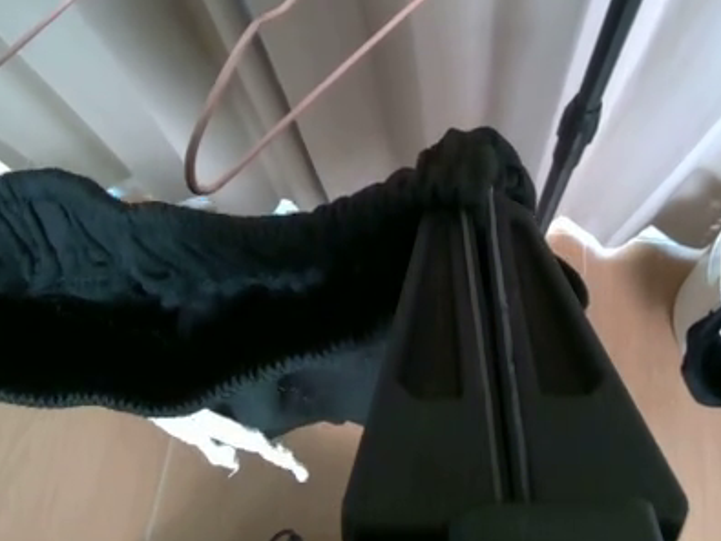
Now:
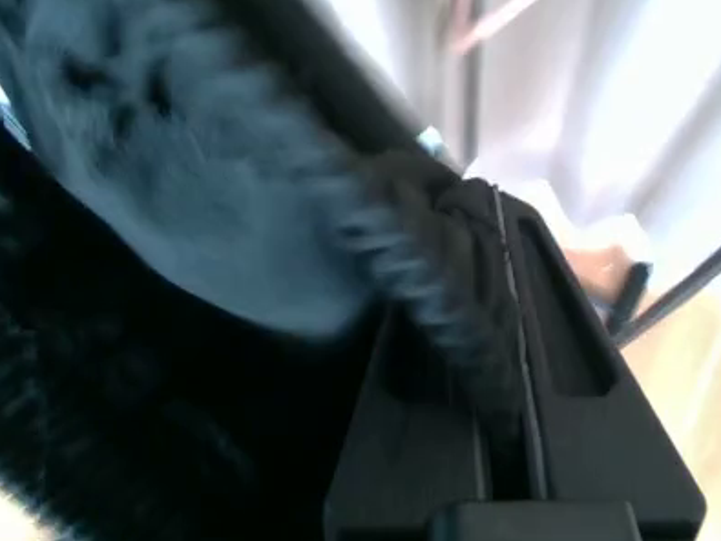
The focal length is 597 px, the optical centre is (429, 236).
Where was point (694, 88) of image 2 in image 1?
[476, 99]
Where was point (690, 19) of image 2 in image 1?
[449, 58]
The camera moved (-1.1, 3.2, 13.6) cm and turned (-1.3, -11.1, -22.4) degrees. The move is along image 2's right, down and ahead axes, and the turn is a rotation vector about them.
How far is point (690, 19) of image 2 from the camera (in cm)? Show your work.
Match in image 1: (449, 58)
Lens distortion: small
Without the rotation = (449, 58) rotated by (1.3, 11.1, 22.4) degrees = (638, 82)
Disparity in y = 82 − 19 = 63 px
Pixels from centre = 82 − 236 = -154 px
Depth = (focal length × move down − pixels from centre × move ahead) ÷ disparity = (597 × 3.2 − (-154) × 13.6) ÷ 63 = (1910.4 − (-2094.4)) ÷ 63 = 4004.8 ÷ 63 = 63.6 cm
